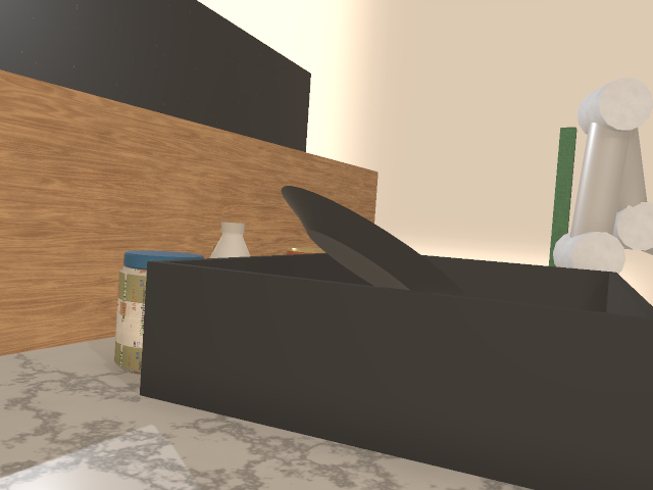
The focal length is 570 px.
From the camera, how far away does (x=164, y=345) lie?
0.499 metres

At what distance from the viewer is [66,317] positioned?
2.941 ft

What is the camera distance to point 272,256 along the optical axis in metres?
0.692

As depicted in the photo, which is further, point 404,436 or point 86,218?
point 86,218

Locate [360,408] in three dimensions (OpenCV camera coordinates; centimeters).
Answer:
(2.5, 12.1, 42.5)

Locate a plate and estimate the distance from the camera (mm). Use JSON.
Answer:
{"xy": [365, 246], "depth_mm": 520}

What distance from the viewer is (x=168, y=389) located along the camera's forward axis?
49.8 centimetres

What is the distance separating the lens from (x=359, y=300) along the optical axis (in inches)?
16.73

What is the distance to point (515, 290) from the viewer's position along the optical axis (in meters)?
0.943

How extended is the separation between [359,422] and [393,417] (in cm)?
2.7

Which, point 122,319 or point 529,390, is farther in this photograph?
point 122,319

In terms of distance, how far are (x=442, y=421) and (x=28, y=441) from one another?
287 millimetres

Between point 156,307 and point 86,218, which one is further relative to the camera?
point 86,218

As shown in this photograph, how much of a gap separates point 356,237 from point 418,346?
14.3cm

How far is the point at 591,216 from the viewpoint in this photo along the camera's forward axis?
37.26 inches

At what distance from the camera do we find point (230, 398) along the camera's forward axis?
1.549ft

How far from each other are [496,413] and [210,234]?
87.3cm

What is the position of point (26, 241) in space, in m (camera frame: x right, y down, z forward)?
(-0.434, -0.005, 0.828)
